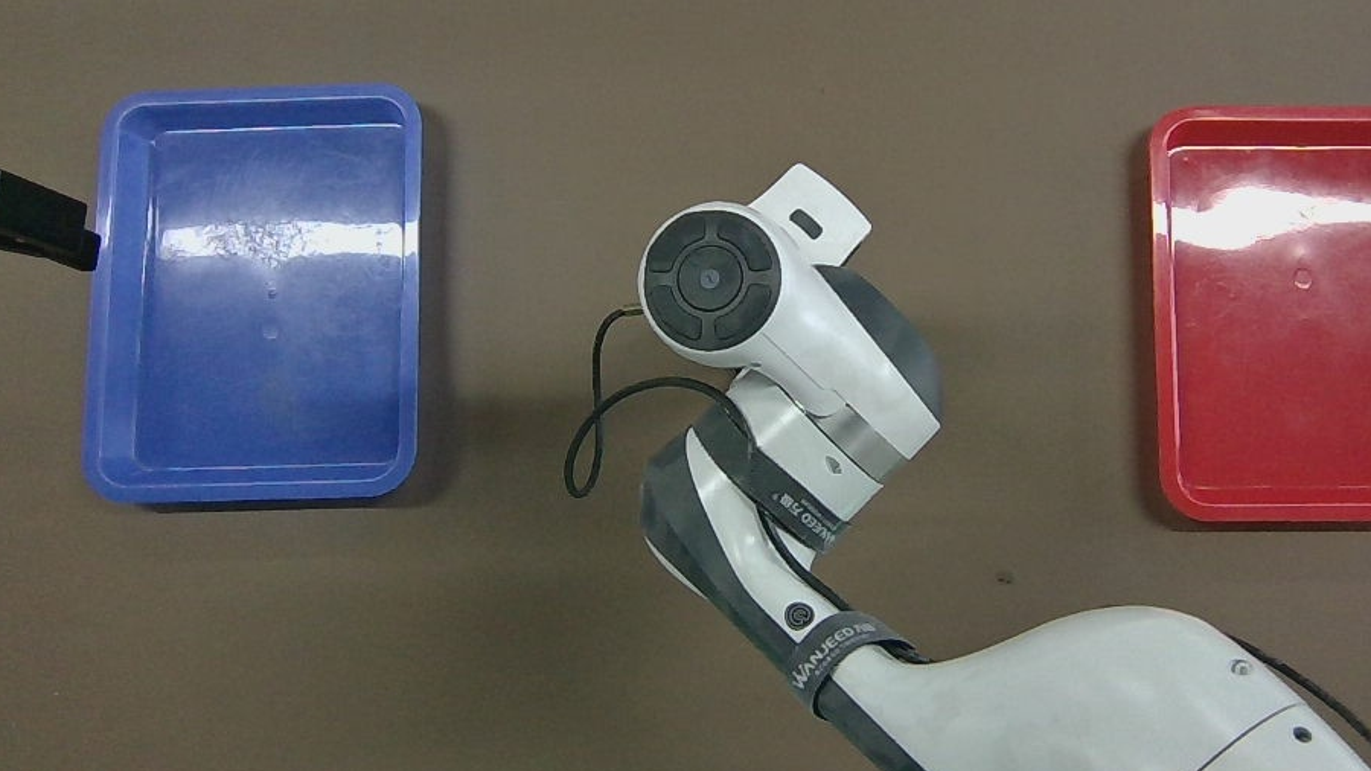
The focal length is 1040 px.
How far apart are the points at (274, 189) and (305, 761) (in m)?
0.460
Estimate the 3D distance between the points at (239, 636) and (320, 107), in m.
0.427
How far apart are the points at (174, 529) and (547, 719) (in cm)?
34.1
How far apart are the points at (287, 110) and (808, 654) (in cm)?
65.6
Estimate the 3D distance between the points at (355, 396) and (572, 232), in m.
0.219
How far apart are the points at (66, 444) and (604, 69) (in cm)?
53.3
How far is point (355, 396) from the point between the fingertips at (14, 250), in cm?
29.4
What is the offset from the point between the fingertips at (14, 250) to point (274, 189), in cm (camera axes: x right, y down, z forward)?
-0.5, -7.0, 29.2
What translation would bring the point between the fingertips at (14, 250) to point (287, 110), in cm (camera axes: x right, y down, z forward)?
1.4, -13.2, 27.4
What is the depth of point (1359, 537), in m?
0.838
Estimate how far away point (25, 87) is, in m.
0.886
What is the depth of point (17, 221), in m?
0.496
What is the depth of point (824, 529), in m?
0.542
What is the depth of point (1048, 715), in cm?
40.3
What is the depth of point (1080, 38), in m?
0.886
